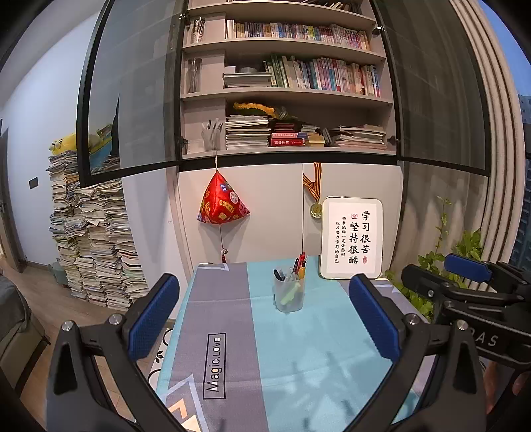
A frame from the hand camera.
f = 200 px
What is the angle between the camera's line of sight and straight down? 73 degrees
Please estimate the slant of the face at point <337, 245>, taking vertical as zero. 25 degrees
